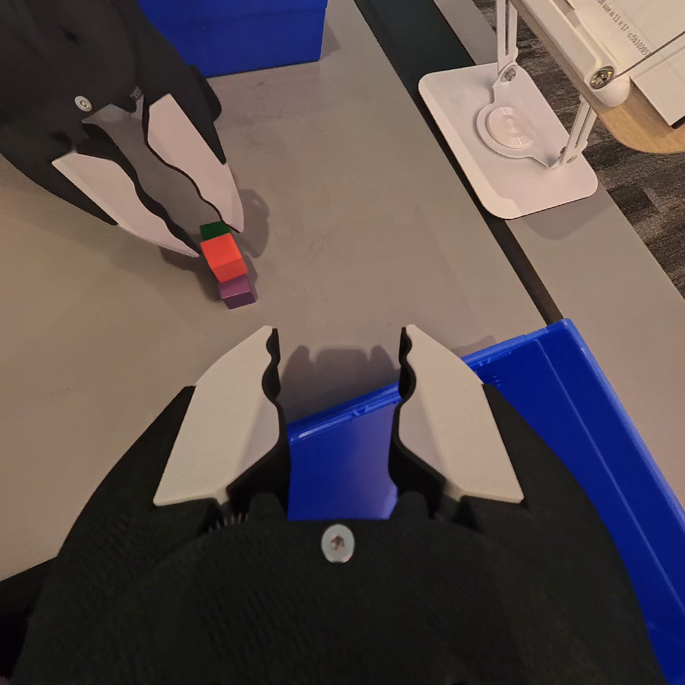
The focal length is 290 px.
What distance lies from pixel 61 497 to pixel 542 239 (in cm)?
50.9

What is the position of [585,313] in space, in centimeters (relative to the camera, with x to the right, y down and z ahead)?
(26.1, -3.2, 30.9)

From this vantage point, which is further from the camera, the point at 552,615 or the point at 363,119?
the point at 363,119

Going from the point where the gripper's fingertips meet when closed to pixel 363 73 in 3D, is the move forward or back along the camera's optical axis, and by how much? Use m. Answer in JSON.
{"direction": "forward", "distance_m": 0.219}

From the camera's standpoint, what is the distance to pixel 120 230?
10.78 inches

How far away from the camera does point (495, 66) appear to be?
1.276 ft

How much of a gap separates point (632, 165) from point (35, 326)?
2264 millimetres

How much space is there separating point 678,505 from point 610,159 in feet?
6.515

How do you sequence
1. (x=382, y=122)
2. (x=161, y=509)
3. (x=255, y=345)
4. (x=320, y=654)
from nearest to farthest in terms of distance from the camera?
(x=320, y=654), (x=161, y=509), (x=255, y=345), (x=382, y=122)

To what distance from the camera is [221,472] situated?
6.6cm

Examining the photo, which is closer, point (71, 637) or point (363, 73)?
point (71, 637)

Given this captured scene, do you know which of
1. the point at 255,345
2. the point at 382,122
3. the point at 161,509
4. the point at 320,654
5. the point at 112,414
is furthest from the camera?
the point at 382,122

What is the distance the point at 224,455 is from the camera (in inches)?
2.75

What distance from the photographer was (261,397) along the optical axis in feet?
0.284

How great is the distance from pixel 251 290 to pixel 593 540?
0.251 m

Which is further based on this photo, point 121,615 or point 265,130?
point 265,130

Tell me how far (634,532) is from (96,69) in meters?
0.384

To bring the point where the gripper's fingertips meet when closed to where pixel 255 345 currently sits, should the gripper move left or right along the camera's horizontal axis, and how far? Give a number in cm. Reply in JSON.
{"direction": "left", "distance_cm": 3.2}

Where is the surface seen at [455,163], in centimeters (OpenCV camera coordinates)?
(13.5, -21.4, 34.4)

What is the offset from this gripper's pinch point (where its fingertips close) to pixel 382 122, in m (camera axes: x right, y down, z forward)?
(0.050, -0.260, 0.202)

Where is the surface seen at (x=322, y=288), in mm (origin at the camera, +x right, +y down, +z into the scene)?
(-19, -53, 282)

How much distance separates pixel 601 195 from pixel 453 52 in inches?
10.90

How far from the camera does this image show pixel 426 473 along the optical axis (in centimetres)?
6.6

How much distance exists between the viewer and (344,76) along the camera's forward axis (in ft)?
1.179

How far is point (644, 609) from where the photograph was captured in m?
0.190

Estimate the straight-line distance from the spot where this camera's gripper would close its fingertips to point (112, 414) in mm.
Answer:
214

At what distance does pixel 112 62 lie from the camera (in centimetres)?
12.7
